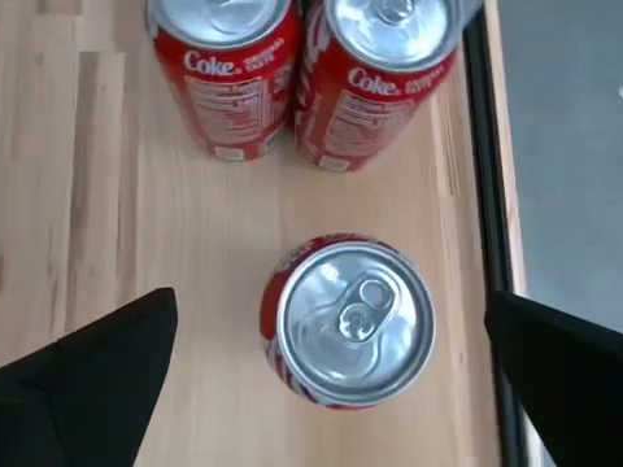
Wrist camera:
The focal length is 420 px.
Which lies at the greater depth: the spot at (208, 88) or the spot at (506, 138)? Use a full sentence.
Checking the spot at (208, 88) against the spot at (506, 138), the farther from the camera turns out to be the spot at (506, 138).
Which of the spot at (604, 149) and the spot at (107, 143) is at the front, depth-wise? Use a full sentence.
Between the spot at (604, 149) and the spot at (107, 143), the one that comes first in depth is the spot at (107, 143).
Along the viewing direction, how far away is the spot at (518, 97)? I need it in cm. Use a full sentence.
The distance between the lens and the spot at (518, 97) is 137.5 cm.
How long would a straight line from the spot at (518, 97) to the spot at (208, 88) be? I need it in cm. Use a full sentence.
The estimated distance from the spot at (208, 88) to the spot at (518, 97) is 145.4 cm.
Depth to the spot at (371, 190), please. I need it in cm. Tell me briefly.
The spot at (371, 190) is at a depth of 27.4 cm.
At what distance from the camera does the spot at (582, 79) appear? I need it in cm. Use a full sentence.
The estimated depth of the spot at (582, 79) from the camera is 141.1 cm.
What's the length of the vector from the spot at (506, 138) to the spot at (107, 143)? I need it in cm. Use a full sentence.
The direct distance between the spot at (506, 138) and the spot at (107, 143) works out to 40.5 cm.
